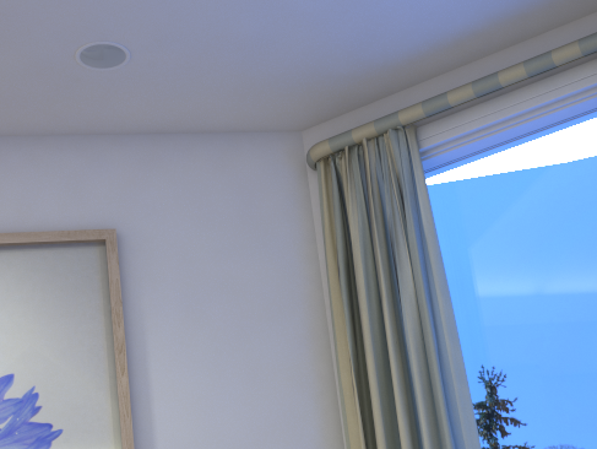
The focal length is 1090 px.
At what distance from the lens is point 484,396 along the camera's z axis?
2.87m

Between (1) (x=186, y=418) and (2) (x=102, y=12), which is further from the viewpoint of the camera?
(1) (x=186, y=418)

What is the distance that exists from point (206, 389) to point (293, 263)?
0.46 meters

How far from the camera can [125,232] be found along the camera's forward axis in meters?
3.11

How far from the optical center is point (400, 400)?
2815 mm

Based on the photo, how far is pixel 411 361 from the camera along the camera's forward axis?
111 inches

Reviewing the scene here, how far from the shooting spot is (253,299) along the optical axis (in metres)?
3.10

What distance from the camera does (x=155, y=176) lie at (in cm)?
320

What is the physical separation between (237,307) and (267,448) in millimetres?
413

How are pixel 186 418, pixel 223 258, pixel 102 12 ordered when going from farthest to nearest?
pixel 223 258 → pixel 186 418 → pixel 102 12

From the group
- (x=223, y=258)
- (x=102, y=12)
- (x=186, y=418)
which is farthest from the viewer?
(x=223, y=258)

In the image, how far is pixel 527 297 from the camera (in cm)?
287

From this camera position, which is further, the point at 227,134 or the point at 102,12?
the point at 227,134

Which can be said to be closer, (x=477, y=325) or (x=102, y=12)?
(x=102, y=12)

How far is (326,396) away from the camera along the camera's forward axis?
9.91ft

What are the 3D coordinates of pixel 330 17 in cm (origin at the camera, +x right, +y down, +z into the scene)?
(8, -51, 279)

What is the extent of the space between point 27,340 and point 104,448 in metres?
0.36

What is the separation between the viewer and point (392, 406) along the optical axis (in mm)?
2870

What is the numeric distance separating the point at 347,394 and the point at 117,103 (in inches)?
40.1

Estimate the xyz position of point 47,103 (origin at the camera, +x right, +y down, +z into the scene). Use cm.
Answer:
(-68, -32, 302)

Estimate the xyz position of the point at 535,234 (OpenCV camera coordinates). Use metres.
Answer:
(0.64, 0.03, 2.91)

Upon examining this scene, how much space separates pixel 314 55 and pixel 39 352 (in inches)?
42.4

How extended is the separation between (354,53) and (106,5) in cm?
68
